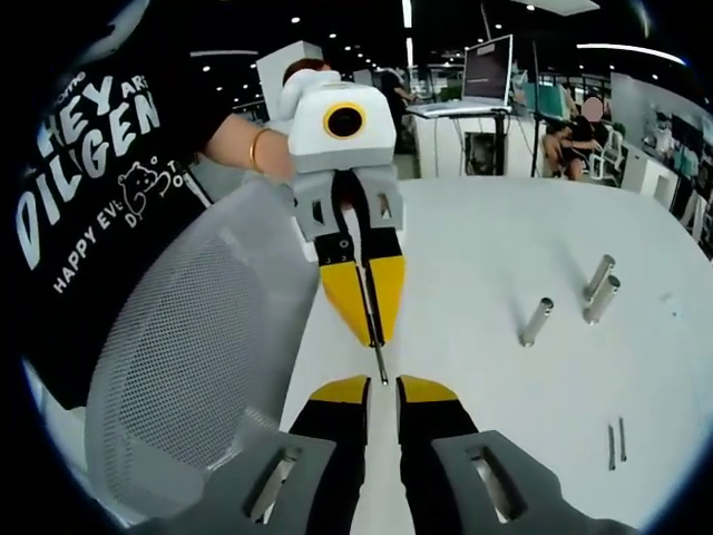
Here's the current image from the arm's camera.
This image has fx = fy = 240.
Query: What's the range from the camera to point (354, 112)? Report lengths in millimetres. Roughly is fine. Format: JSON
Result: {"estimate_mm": 120}
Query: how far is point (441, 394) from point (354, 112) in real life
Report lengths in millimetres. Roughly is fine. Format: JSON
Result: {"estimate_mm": 156}
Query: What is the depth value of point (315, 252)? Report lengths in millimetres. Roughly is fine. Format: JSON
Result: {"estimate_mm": 133}
